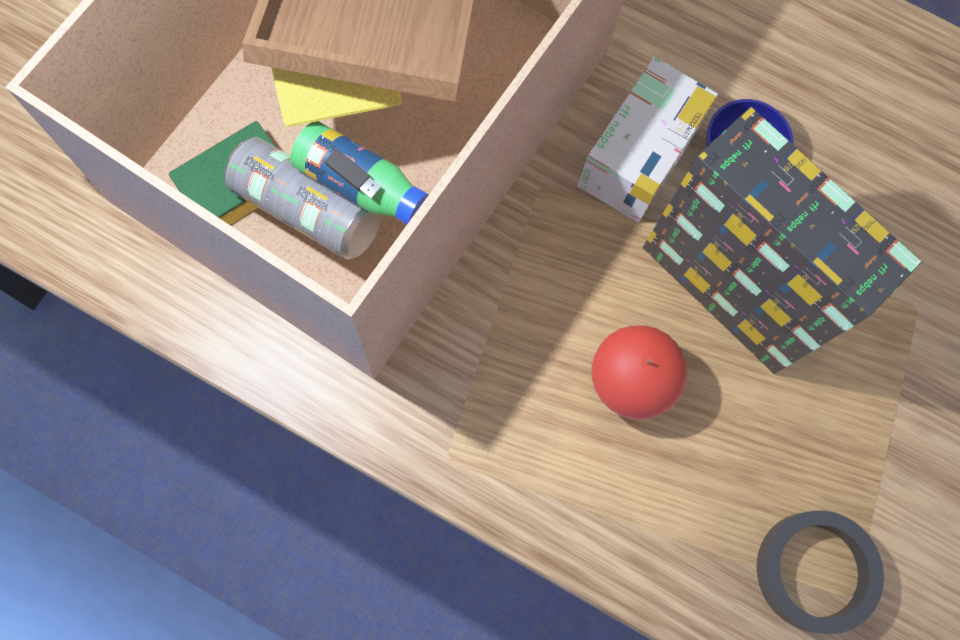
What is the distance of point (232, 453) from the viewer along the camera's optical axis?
1445 millimetres

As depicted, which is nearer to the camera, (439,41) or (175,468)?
(439,41)

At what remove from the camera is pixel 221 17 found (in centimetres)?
87.9

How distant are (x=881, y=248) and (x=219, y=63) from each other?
0.611m

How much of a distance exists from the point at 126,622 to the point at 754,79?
807 millimetres

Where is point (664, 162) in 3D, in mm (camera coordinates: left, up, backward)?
(-162, 139, -856)

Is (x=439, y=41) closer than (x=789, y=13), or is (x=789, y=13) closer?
(x=439, y=41)

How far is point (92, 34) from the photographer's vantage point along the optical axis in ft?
2.402

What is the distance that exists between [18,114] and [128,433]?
64.3cm

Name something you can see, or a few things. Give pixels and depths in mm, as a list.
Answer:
- box (646, 139): 861 mm

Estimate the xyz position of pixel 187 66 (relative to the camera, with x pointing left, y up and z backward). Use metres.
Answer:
(0.263, 0.228, -0.876)

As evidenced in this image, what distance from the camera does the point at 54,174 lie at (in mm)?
909

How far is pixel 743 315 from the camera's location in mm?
844

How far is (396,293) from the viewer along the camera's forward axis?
29.27 inches

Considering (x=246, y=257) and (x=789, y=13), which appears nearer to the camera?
(x=246, y=257)

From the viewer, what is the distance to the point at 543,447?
860mm

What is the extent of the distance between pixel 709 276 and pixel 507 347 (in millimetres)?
189

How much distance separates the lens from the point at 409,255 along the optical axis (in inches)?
27.85
